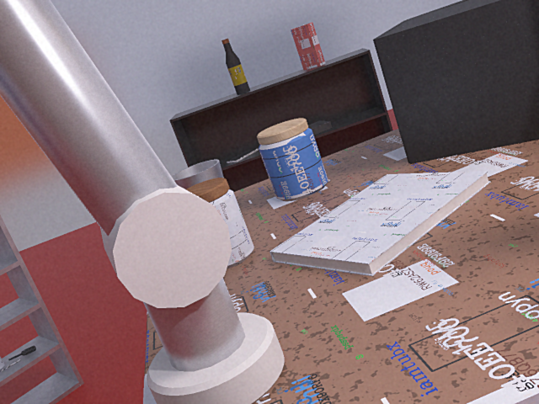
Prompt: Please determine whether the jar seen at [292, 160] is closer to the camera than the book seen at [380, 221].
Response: No

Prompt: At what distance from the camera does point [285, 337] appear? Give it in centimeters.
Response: 53.6 centimetres

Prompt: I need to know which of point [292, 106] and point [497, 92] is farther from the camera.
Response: Point [292, 106]

